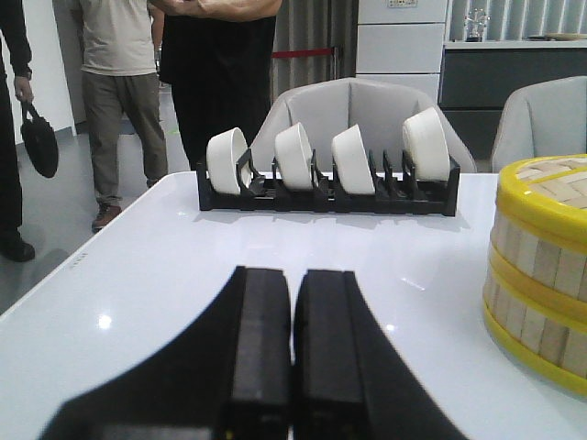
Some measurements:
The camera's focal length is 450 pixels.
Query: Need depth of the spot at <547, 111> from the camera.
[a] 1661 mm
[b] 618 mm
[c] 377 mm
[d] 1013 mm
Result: [d] 1013 mm
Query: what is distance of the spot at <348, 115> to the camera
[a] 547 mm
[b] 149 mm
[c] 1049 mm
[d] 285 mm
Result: [c] 1049 mm
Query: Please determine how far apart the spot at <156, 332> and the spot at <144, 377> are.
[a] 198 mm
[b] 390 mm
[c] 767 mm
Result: [b] 390 mm
